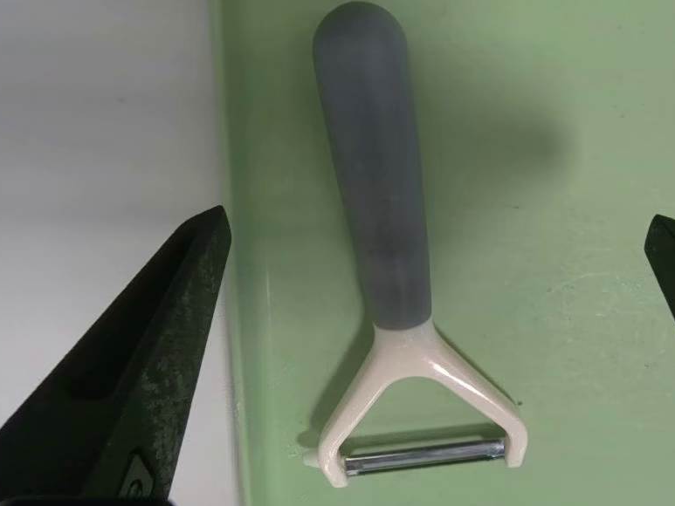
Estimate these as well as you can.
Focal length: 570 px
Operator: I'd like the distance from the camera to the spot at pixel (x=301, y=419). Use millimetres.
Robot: 189 millimetres from the camera.
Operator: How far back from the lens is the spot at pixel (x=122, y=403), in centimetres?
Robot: Close to 7.7 centimetres.
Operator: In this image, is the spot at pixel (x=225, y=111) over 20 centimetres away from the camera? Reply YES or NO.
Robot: NO
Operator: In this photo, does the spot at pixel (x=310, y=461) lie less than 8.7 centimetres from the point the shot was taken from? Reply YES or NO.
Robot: NO
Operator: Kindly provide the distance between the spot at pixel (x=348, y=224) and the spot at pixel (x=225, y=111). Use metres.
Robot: Just about 0.049 metres.
